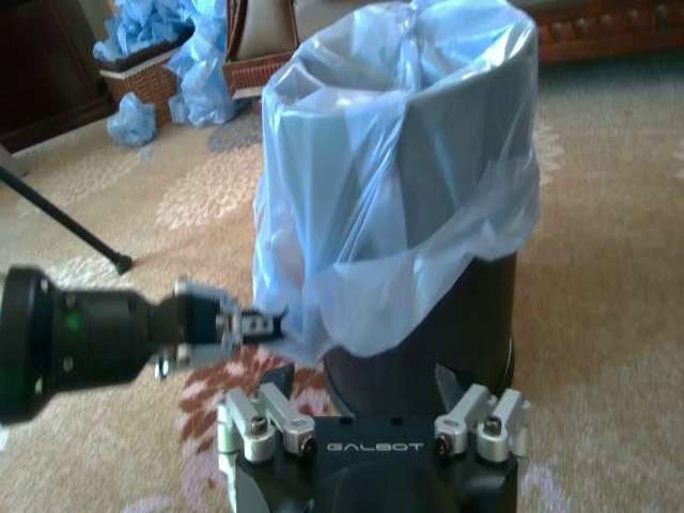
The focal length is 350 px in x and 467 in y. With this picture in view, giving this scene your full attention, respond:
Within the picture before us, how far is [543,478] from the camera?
307mm

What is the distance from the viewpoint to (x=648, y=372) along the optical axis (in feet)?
1.14

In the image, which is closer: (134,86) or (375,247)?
(375,247)

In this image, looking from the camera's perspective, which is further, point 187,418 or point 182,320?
point 187,418

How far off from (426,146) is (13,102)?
227.2cm

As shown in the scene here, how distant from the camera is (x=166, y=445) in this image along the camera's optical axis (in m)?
0.41

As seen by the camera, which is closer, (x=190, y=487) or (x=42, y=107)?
(x=190, y=487)

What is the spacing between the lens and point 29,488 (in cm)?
41.2

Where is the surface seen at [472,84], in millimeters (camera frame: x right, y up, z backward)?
(75, 78, -203)

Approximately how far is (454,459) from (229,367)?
1.359 feet

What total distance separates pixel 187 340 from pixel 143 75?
4.629 ft

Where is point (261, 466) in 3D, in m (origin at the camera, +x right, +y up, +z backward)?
(-0.028, -0.051, -0.114)

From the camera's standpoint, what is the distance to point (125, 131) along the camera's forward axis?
1230 mm

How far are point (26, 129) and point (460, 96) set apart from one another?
226.1 cm

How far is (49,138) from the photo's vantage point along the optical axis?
1.71m

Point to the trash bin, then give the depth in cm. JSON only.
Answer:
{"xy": [450, 322], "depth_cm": 28.9}

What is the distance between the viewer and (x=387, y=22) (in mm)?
335

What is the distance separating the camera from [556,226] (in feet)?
1.69
